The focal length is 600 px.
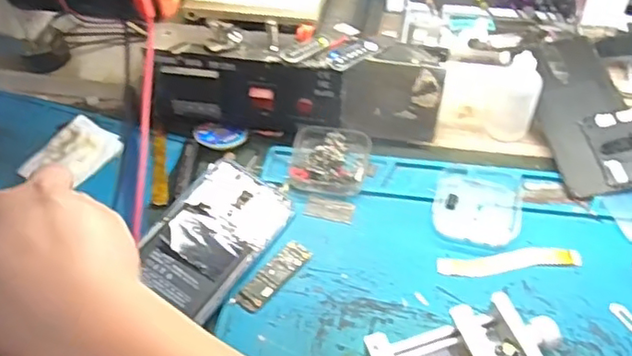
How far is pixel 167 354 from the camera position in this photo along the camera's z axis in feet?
0.76

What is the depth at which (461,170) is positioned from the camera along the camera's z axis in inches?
19.66

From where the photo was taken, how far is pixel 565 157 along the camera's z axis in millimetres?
494

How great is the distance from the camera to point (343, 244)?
1.493 feet

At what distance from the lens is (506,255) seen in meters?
0.44

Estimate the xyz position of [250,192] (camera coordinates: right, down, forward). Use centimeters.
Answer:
(-5.2, 1.1, 47.4)

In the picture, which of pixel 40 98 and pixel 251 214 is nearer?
pixel 251 214

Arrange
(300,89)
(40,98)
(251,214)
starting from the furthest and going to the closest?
(40,98), (300,89), (251,214)

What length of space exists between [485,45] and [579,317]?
0.31m

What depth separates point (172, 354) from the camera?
231 millimetres

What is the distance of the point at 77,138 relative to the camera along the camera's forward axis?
52.5 centimetres

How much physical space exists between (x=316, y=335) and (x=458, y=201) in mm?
158

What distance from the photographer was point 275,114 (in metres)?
0.52

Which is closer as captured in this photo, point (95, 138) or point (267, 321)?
point (267, 321)

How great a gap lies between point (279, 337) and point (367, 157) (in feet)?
0.57

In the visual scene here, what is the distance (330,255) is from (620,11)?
40.5 cm

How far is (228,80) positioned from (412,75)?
0.15 meters

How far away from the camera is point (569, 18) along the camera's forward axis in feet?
2.02

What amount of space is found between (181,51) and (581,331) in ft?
1.19

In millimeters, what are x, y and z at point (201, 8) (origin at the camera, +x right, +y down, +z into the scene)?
(-95, -139, 495)

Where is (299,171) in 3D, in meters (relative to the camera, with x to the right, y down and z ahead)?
(-0.013, -0.006, 0.489)

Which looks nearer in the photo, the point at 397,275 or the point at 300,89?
the point at 397,275

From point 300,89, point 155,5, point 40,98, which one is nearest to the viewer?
point 155,5
